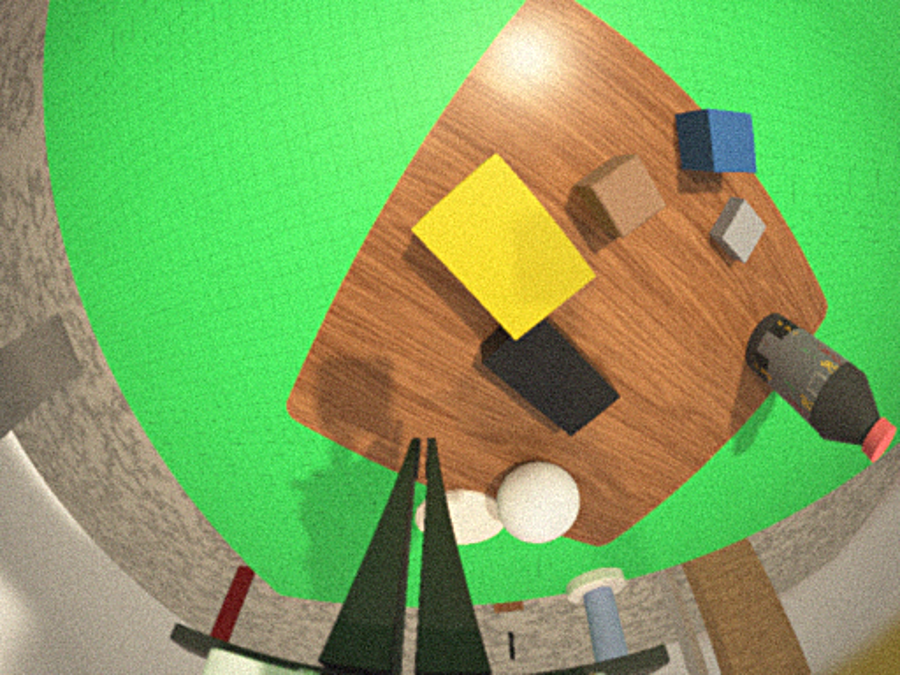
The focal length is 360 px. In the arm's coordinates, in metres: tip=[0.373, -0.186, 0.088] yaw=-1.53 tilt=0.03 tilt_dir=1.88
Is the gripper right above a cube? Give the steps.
Cube: pixel (621, 194)
Where the gripper would land: (440, 317)
Gap right in the picture: about 0.105 m
Gap up in the picture: about 0.093 m
Picture right, in the arm's axes = (cos(yaw), sin(yaw)) = (cos(-1.53), sin(-1.53)) = (0.041, -0.999)
Picture up, in the arm's axes = (-sin(yaw), cos(yaw)) = (0.999, 0.041)
Move = gap right * picture right + gap up * picture up = 0.105 * (0.041, -0.999) + 0.093 * (0.999, 0.041) = (0.097, -0.101) m
New position = tip + move = (0.373, -0.186) + (0.097, -0.101) = (0.470, -0.287) m
Length of the move = sqrt(0.097^2 + (-0.101)^2) = 0.140 m
Lined up (within 0.02 m)? 0.140 >= 0.02, so no
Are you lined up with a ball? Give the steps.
Ball: pixel (538, 501)
Where the gripper would land: (440, 317)
Gap right in the picture: about 0.076 m
Gap up in the picture: about -0.128 m
Picture right, in the arm's axes = (cos(yaw), sin(yaw)) = (cos(-1.53), sin(-1.53)) = (0.041, -0.999)
Picture up, in the arm's axes = (-sin(yaw), cos(yaw)) = (0.999, 0.041)
Move = gap right * picture right + gap up * picture up = 0.076 * (0.041, -0.999) + (-0.128) * (0.999, 0.041) = (-0.125, -0.081) m
New position = tip + move = (0.373, -0.186) + (-0.125, -0.081) = (0.248, -0.267) m
Length of the move = sqrt((-0.125)^2 + (-0.081)^2) = 0.149 m
Lined up (within 0.02 m)? 0.149 >= 0.02, so no
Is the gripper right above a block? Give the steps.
Block: pixel (503, 246)
Where the gripper would land: (440, 317)
Gap right in the picture: about 0.036 m
Gap up in the picture: about 0.061 m
Picture right, in the arm's axes = (cos(yaw), sin(yaw)) = (cos(-1.53), sin(-1.53)) = (0.041, -0.999)
Picture up, in the arm's axes = (-sin(yaw), cos(yaw)) = (0.999, 0.041)
Move = gap right * picture right + gap up * picture up = 0.036 * (0.041, -0.999) + 0.061 * (0.999, 0.041) = (0.062, -0.033) m
New position = tip + move = (0.373, -0.186) + (0.062, -0.033) = (0.435, -0.219) m
Length of the move = sqrt(0.062^2 + (-0.033)^2) = 0.070 m
Lined up (within 0.02 m)? 0.070 >= 0.02, so no
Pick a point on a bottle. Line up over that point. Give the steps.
Bottle: pixel (818, 385)
Where the gripper would land: (440, 317)
Gap right in the picture: about 0.282 m
Gap up in the picture: about -0.009 m
Picture right, in the arm's axes = (cos(yaw), sin(yaw)) = (cos(-1.53), sin(-1.53)) = (0.041, -0.999)
Picture up, in the arm's axes = (-sin(yaw), cos(yaw)) = (0.999, 0.041)
Move = gap right * picture right + gap up * picture up = 0.282 * (0.041, -0.999) + (-0.009) * (0.999, 0.041) = (0.003, -0.282) m
New position = tip + move = (0.373, -0.186) + (0.003, -0.282) = (0.376, -0.468) m
Length of the move = sqrt(0.003^2 + (-0.282)^2) = 0.282 m
Lined up before moving (within 0.02 m)? 0.282 >= 0.02, so no
